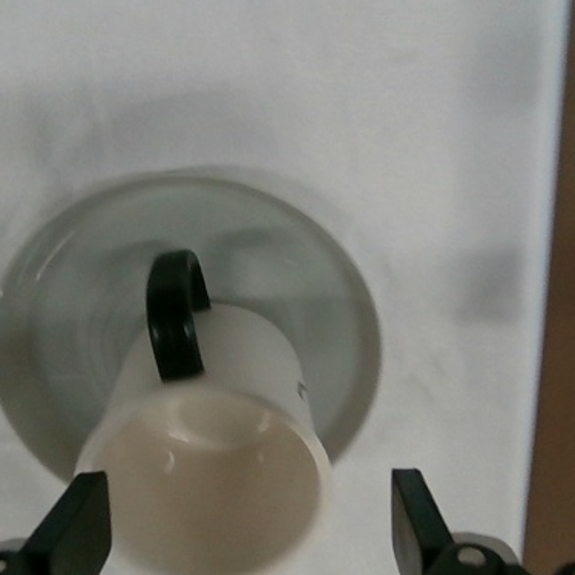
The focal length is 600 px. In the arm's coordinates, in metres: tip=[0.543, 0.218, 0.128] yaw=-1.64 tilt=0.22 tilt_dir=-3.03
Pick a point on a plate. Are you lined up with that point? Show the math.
Plate: pixel (42, 348)
Spot straight below the gripper: (251, 373)
Error right in the image ≈ -0.101 m
Error up in the image ≈ -0.016 m (measured in the arm's xy plane; from this camera angle, the point appears above the landing spot)
Image right, in the arm's axes = (cos(yaw), sin(yaw)) = (cos(-1.64), sin(-1.64)) = (-0.069, -0.998)
Image up, in the arm's axes = (-sin(yaw), cos(yaw)) = (0.998, -0.069)
Move = error right × image right + error up × image up = -0.101 × (-0.069, -0.998) + (-0.016) × (0.998, -0.069) = (-0.009, 0.102) m
New position = tip + move = (0.543, 0.218) + (-0.009, 0.102) = (0.534, 0.320) m
Length of the move = √((-0.009)² + 0.102²) = 0.102 m
Lined up (within 0.02 m)? 0.102 ≥ 0.02, so no
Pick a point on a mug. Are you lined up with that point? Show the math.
Mug: pixel (216, 479)
Spot straight below the gripper: (251, 373)
Error right in the image ≈ -0.019 m
Error up in the image ≈ -0.074 m
Image right, in the arm's axes = (cos(yaw), sin(yaw)) = (cos(-1.64), sin(-1.64)) = (-0.069, -0.998)
Image up, in the arm's axes = (-sin(yaw), cos(yaw)) = (0.998, -0.069)
Move = error right × image right + error up × image up = -0.019 × (-0.069, -0.998) + (-0.074) × (0.998, -0.069) = (-0.073, 0.024) m
New position = tip + move = (0.543, 0.218) + (-0.073, 0.024) = (0.470, 0.242) m
Length of the move = √((-0.073)² + 0.024²) = 0.077 m
Lined up (within 0.02 m)? 0.077 ≥ 0.02, so no
